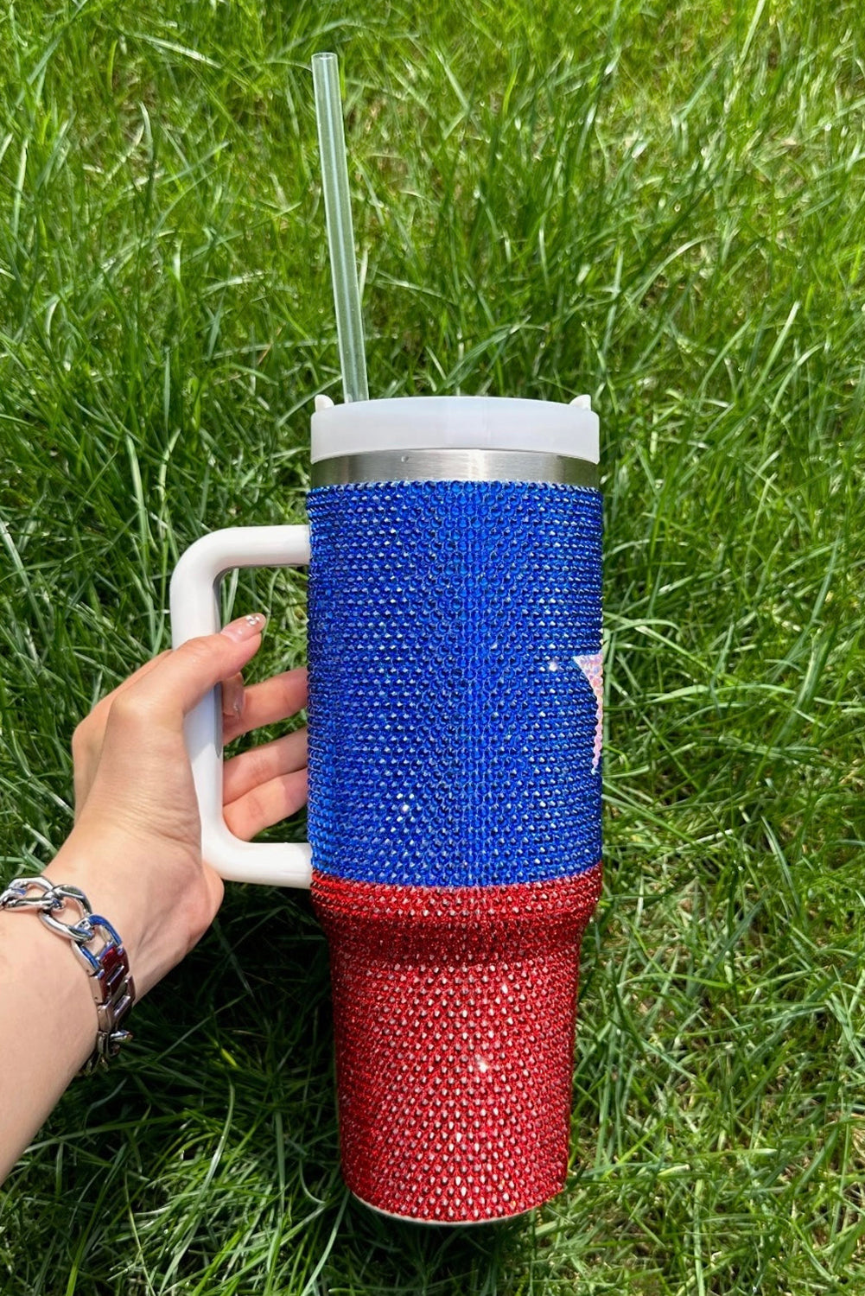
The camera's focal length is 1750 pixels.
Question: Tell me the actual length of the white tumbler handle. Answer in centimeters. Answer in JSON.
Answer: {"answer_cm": 12.4}

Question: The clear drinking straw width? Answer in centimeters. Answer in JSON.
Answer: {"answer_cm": 0.8}

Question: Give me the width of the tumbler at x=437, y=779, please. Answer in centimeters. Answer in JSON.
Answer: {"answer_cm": 13.3}

